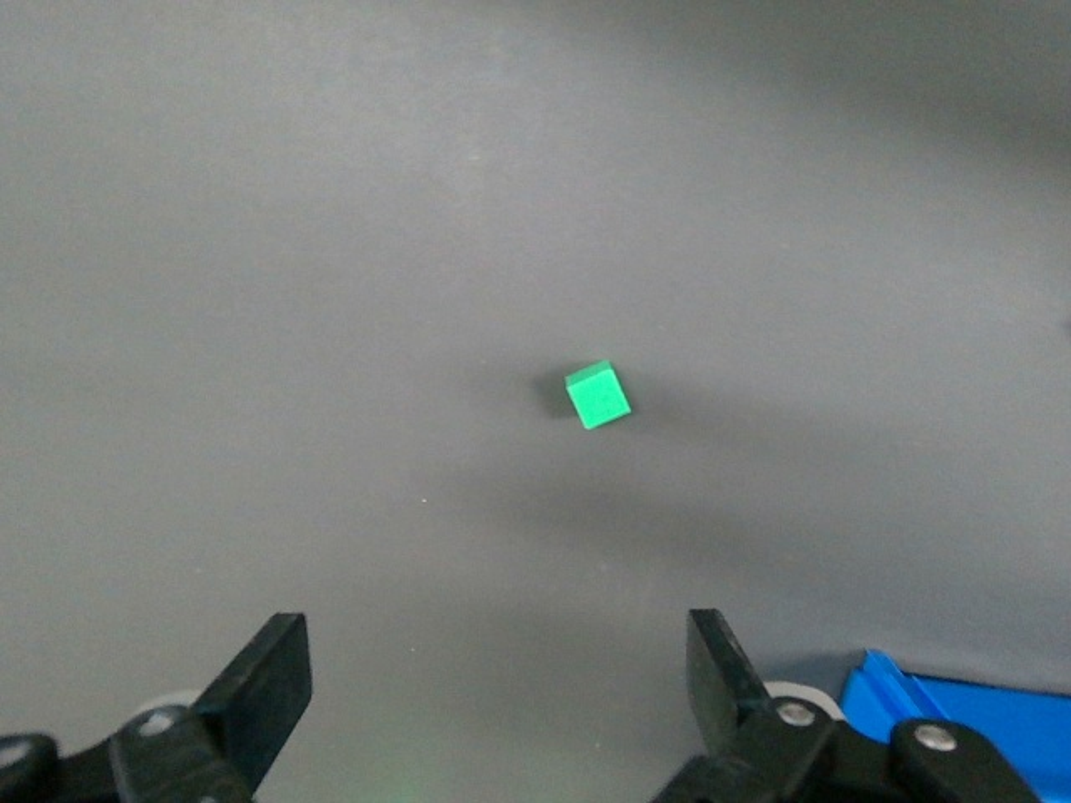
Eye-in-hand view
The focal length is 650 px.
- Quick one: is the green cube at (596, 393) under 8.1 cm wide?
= yes
